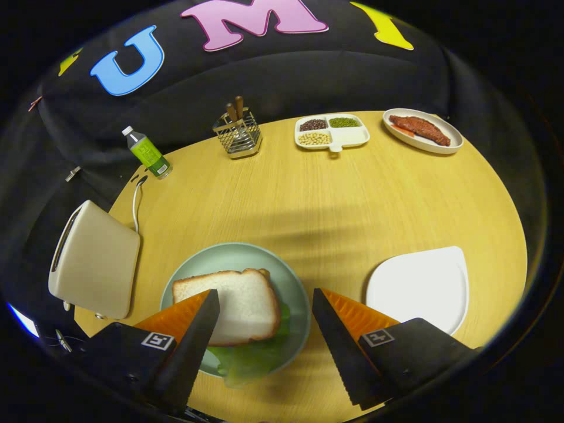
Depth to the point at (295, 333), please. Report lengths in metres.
Roughly 0.154 metres
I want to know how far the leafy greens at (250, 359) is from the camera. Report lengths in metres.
Roughly 0.140 metres
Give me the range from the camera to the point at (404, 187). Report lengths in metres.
Roughly 0.258 metres
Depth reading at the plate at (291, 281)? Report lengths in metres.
Roughly 0.190 metres
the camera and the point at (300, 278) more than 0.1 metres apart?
Yes
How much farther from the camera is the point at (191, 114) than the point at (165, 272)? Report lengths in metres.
Roughly 0.247 metres
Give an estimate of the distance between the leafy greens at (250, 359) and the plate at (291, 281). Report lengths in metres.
Roughly 0.111 metres
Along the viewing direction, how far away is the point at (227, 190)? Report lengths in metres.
Roughly 0.355 metres
